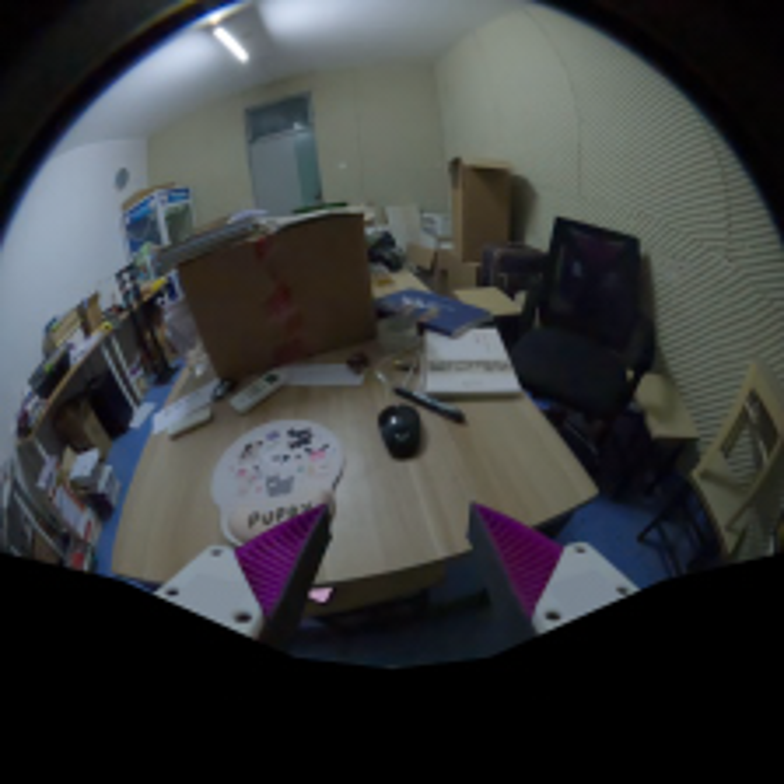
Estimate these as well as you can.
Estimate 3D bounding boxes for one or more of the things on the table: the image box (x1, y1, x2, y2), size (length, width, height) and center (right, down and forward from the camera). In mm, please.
1. black computer mouse: [378, 406, 420, 458], [72, 63, 37], [9, 64, 467] mm

